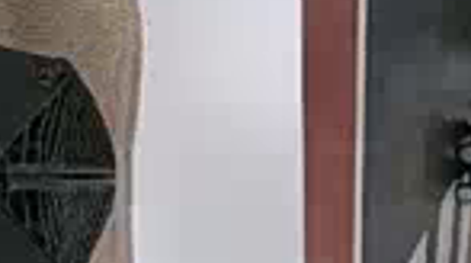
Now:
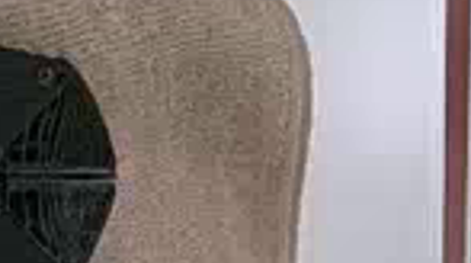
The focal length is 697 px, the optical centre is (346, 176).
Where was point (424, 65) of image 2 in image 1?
[277, 28]
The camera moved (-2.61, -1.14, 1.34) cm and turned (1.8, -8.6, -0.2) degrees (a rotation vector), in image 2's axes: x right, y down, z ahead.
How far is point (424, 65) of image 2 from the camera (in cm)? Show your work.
In image 1: (277, 28)
Lens distortion: small
With the camera's turn undone = (277, 28) rotated by (-1.8, 8.6, 0.2) degrees = (382, 51)
Parallax in x = 382 - 424 = -42 px
Pixels from centre = 382 - 346 = 36 px
Depth = (focal length * move right - pixels from centre * move ahead) / parallax = (697 * (-2.61) - 36 * 1.34) / (-42) = (-1819.17 - 48.24) / (-42) = -1867.41 / (-42) = 44.5 cm
